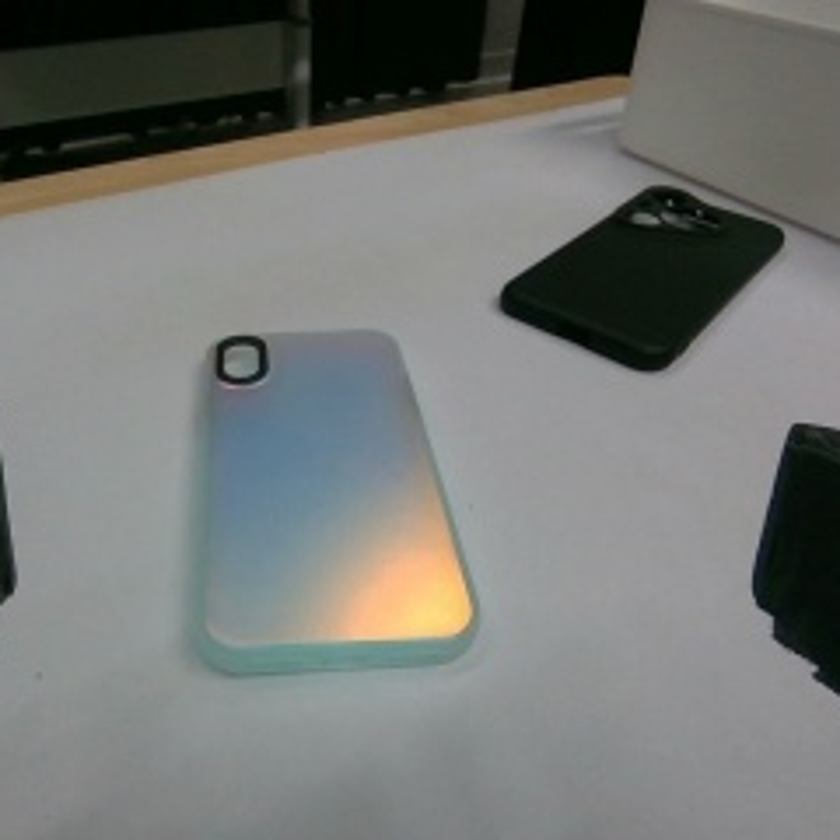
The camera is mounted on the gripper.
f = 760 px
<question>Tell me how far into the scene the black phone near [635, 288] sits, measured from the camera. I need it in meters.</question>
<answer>0.333 meters</answer>
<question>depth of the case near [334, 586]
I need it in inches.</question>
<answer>8.0 inches</answer>
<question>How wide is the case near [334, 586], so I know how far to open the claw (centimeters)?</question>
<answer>7.1 centimeters</answer>
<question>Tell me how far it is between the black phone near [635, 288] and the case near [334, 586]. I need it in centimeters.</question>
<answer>21.3 centimeters</answer>
